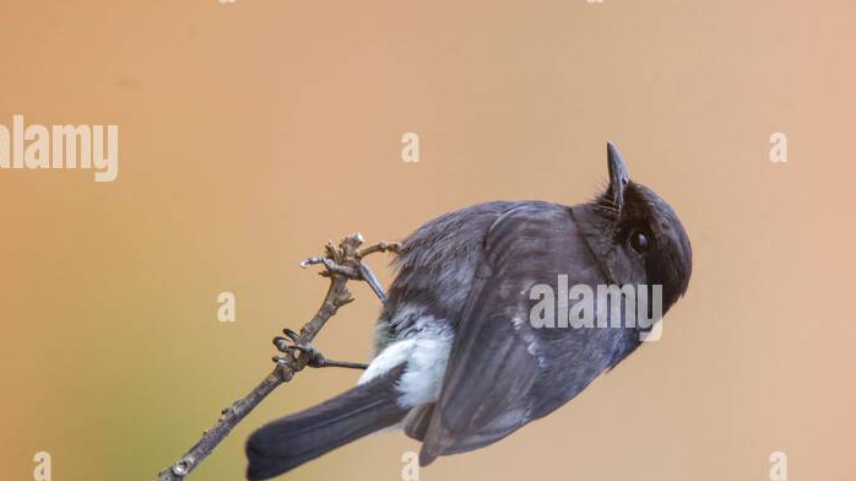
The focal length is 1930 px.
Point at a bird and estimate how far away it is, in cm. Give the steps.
Position in the image: (499, 320)
Opposite edges: (247, 477), (677, 215)
Apparent span = sqrt((677 - 247)^2 + (477 - 215)^2) = 504 px
Real span ≈ 11.5 cm
Depth = focal length * real span / apparent span = 1930 * 11.5 / 504 = 44.0 cm
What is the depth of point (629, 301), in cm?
45.8
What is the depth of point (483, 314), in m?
0.432
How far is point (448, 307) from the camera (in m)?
0.438
